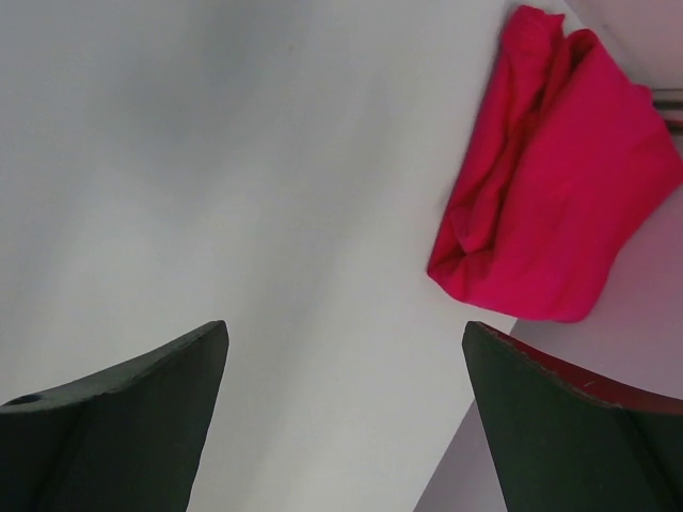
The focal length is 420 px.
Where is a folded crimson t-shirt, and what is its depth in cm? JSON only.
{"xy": [555, 181], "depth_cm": 30.5}
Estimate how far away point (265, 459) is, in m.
0.320
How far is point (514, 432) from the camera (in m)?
0.107
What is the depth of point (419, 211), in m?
0.304
